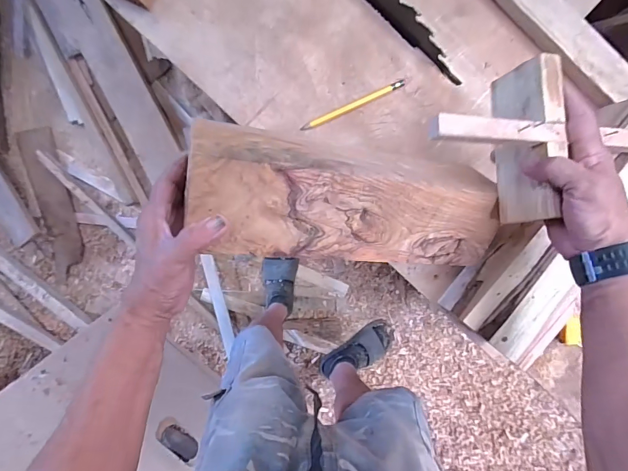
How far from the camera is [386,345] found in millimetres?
1212

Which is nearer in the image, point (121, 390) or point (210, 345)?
point (121, 390)

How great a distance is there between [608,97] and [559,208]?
28.8 cm

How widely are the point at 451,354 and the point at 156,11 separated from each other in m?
1.20

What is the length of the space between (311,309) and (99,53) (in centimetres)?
99.6

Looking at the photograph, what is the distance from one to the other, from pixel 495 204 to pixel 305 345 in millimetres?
912

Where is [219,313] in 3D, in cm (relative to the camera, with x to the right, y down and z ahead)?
(-29.4, 24.5, 116.5)

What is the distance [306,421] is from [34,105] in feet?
4.28

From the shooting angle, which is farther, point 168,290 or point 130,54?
point 130,54

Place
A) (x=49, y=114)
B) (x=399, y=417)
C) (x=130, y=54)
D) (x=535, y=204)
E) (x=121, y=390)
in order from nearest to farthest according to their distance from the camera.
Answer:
(x=121, y=390) < (x=535, y=204) < (x=399, y=417) < (x=130, y=54) < (x=49, y=114)

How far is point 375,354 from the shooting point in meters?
1.21

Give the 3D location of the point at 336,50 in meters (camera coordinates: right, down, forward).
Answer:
(0.032, -0.268, 0.538)

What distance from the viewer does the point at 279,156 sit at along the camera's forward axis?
34.7 cm

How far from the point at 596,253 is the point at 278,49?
46.7cm

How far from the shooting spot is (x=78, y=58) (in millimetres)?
1122

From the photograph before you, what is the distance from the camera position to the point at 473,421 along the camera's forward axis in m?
1.21

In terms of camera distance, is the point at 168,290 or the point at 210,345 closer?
the point at 168,290

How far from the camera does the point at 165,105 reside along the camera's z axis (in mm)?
1132

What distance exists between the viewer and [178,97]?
112.5 cm

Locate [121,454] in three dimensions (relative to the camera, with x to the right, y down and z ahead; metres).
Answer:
(-0.162, 0.185, 0.315)

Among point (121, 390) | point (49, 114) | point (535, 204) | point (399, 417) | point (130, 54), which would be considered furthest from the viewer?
point (49, 114)

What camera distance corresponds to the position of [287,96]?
546 millimetres

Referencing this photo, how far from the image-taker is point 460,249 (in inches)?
17.85
